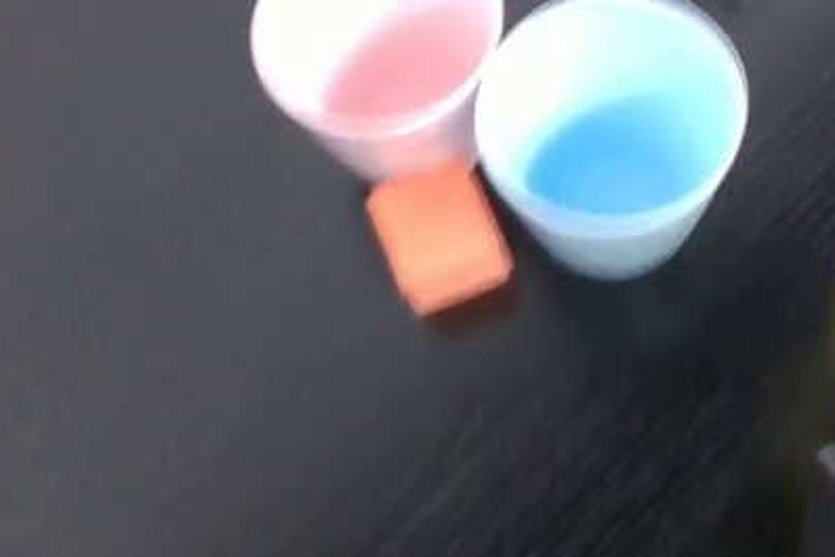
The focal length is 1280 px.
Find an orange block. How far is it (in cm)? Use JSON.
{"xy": [436, 223], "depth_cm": 42.8}
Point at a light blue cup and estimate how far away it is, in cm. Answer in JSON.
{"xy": [613, 95], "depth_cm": 43.8}
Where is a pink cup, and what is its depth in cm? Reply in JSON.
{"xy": [379, 13], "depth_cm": 46.3}
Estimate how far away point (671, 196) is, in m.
0.44
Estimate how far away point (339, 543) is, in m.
0.44
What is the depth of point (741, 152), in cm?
46.7
